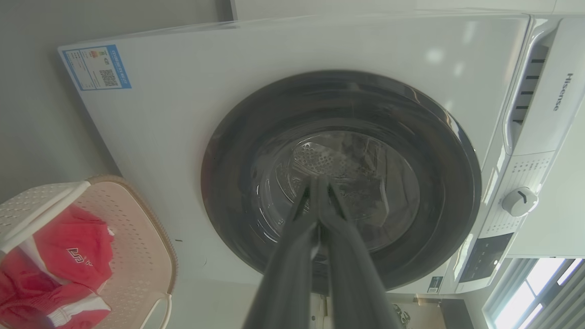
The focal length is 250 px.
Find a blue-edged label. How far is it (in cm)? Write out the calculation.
Position in the image: (95, 63)
Edges: (94, 46), (99, 89)
Apparent span = sqrt((99 - 94)**2 + (89 - 46)**2) = 43 px
True span ~ 7.1 cm
Distance from the camera = focal length * true span / apparent span = 250 * 7.1 / 43 = 41.3 cm
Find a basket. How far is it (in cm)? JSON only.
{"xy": [138, 286], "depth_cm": 49.7}
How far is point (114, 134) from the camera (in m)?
0.468
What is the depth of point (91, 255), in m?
0.404
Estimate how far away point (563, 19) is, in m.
0.317
